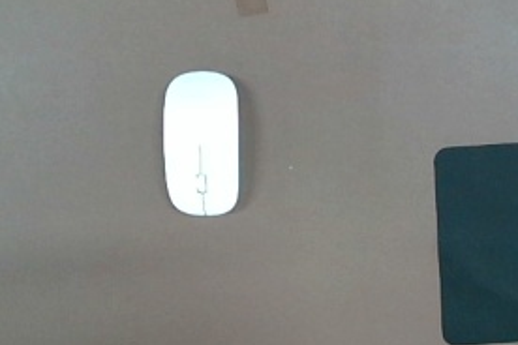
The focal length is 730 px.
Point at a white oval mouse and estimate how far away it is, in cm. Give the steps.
Location: (199, 135)
Edges: (201, 72), (201, 214)
Size in pixels = 214 - 72 = 142 px
Physical size ≈ 11.1 cm
Distance from the camera = focal length · physical size / size in pixels = 730 · 11.1 / 142 = 57.1 cm
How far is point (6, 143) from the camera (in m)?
0.580
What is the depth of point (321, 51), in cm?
56.6
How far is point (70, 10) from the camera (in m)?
0.565
